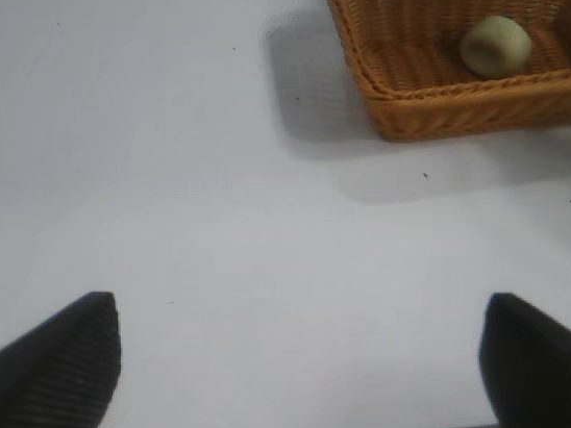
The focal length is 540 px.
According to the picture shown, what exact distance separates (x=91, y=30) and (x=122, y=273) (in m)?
0.29

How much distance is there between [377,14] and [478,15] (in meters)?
0.10

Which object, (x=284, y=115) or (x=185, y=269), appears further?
(x=284, y=115)

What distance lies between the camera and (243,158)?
1.446 feet

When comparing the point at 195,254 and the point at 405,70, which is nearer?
the point at 195,254

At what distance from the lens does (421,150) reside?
0.44 meters

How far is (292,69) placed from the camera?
0.51 m

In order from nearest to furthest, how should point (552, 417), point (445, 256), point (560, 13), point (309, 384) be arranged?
point (552, 417) → point (309, 384) → point (445, 256) → point (560, 13)

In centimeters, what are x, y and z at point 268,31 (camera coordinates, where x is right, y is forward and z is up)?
(-1.7, 53.8, 18.2)

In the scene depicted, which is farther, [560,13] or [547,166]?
[560,13]

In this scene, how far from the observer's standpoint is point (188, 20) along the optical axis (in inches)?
21.79

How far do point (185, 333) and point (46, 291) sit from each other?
106 mm

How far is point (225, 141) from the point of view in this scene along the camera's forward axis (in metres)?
0.45

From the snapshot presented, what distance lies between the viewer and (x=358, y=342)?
34.4cm

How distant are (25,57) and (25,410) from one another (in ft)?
1.71

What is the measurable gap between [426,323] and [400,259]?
50mm

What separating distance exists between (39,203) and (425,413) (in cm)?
31.8

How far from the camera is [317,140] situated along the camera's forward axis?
0.45 metres

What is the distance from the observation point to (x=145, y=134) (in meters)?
0.46

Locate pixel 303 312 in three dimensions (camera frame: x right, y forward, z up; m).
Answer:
(0.012, 0.358, -0.066)

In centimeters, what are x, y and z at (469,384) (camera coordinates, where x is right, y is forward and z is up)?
(11.2, 32.6, -10.4)

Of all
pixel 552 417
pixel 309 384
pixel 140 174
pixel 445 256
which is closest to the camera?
pixel 552 417

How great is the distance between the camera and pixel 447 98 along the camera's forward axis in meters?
0.38
